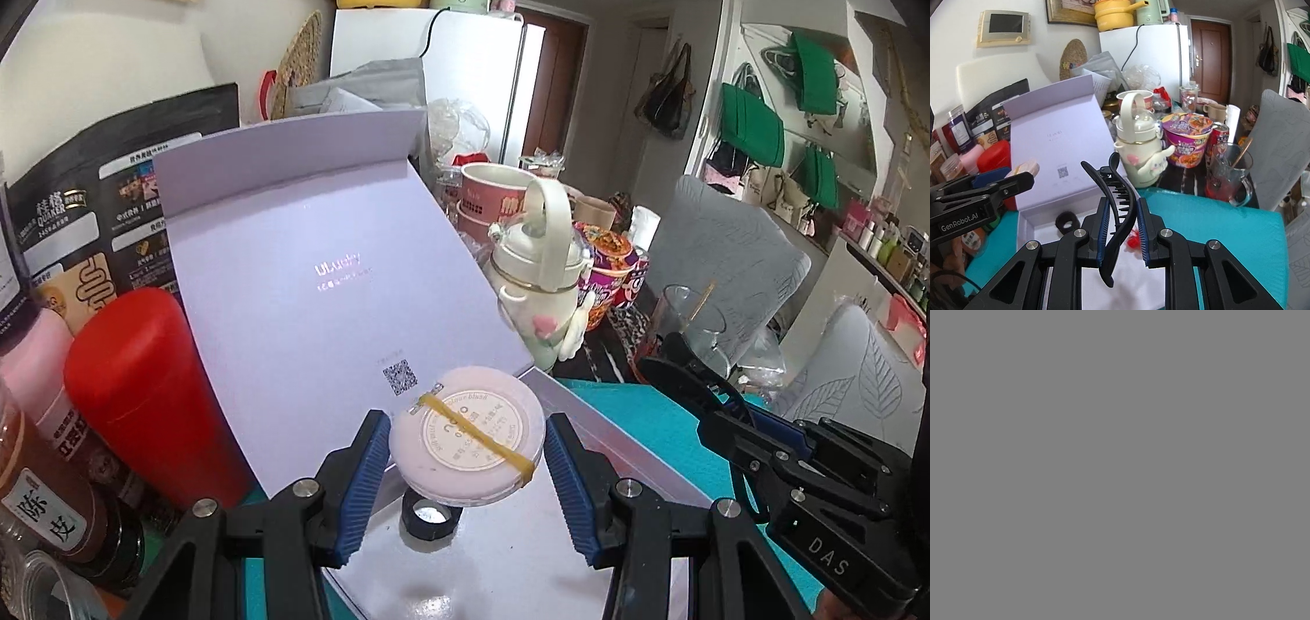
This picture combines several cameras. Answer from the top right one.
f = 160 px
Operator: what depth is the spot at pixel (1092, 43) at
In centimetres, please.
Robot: Depth: 81.8 centimetres.
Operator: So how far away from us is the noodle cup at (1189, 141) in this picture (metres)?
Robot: The depth is 0.331 metres.
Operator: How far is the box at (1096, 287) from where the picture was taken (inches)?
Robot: About 6.9 inches from the camera.
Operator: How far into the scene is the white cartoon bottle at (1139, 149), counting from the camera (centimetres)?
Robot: Roughly 28.5 centimetres.
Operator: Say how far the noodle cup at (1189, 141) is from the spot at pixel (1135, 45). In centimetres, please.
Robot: Roughly 68.6 centimetres in a straight line.
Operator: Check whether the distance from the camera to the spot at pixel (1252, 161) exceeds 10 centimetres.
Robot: yep
